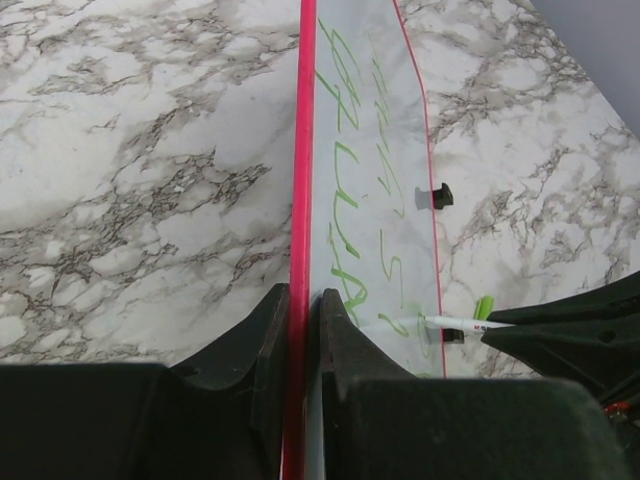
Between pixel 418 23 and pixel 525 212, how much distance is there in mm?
290

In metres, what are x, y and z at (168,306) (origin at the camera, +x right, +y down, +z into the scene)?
(-0.126, 0.056, 0.338)

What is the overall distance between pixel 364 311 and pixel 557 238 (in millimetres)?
427

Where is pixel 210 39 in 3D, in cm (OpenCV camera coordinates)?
(-11.7, -21.3, 43.5)

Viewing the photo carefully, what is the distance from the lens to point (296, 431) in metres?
0.111

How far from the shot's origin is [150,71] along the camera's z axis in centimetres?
40.1

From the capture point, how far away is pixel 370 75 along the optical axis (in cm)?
25.8

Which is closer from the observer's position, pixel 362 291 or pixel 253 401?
pixel 253 401

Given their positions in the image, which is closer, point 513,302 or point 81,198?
point 81,198

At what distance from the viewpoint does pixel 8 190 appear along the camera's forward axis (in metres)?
0.327

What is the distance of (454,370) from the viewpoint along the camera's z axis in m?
0.407

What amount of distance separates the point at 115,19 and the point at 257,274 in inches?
11.54

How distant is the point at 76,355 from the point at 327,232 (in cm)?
25.5

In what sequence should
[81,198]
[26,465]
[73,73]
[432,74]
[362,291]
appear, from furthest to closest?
[432,74], [73,73], [81,198], [362,291], [26,465]

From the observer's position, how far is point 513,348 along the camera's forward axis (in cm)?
28.6

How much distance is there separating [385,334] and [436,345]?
165mm

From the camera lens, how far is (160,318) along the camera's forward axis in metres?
0.333

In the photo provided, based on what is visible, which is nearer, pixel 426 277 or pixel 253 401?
pixel 253 401

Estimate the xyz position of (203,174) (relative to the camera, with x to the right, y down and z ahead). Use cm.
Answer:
(-10.9, -6.2, 38.5)

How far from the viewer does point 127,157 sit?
0.366 meters

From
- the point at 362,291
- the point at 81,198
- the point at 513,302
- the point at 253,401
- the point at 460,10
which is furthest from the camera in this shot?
the point at 460,10

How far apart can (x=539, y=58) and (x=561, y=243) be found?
299mm

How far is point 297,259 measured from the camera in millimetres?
137
